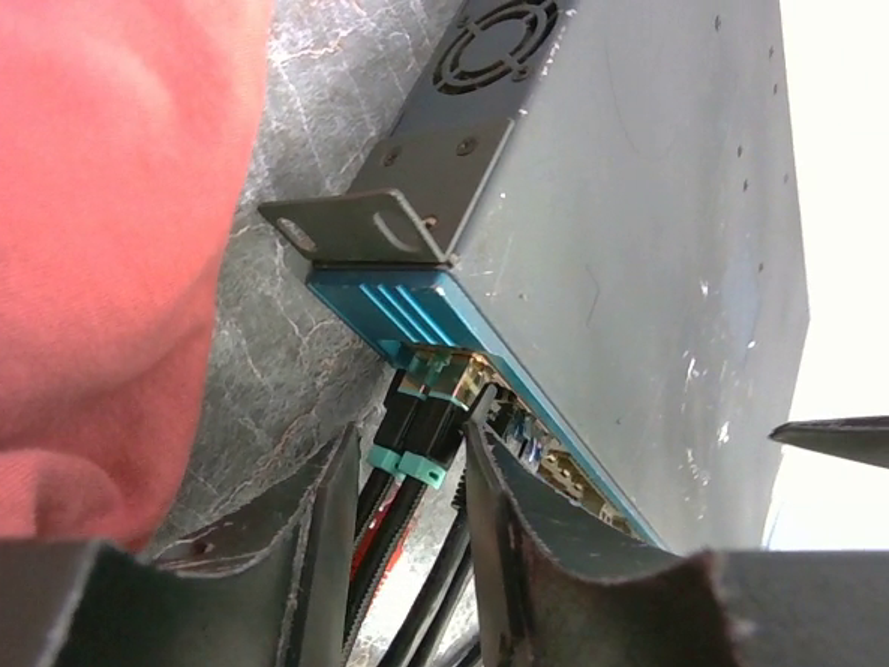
To get the red cloth at (95, 123) more centred, should the arm rotate the camera a bit left?
=> Yes
To push the red cloth at (95, 123) aside, should the gripper travel along the right or left part of the frame?
=> Left
